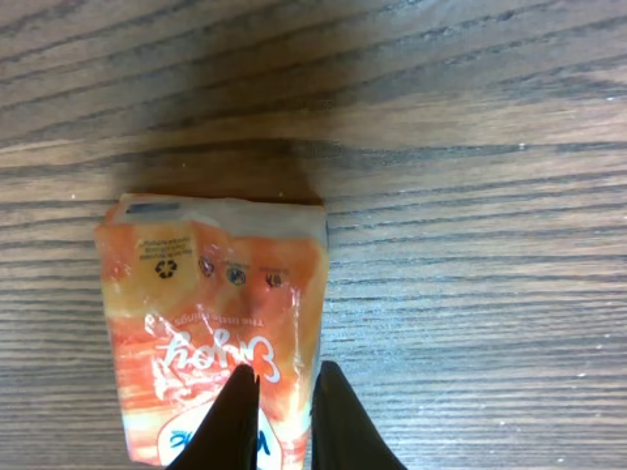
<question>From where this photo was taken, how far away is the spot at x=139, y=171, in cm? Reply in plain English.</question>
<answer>It's about 10.7 cm away.</answer>
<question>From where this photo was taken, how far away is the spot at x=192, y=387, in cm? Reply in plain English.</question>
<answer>It's about 11.0 cm away.</answer>
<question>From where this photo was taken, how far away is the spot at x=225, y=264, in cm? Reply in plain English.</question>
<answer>It's about 10.2 cm away.</answer>
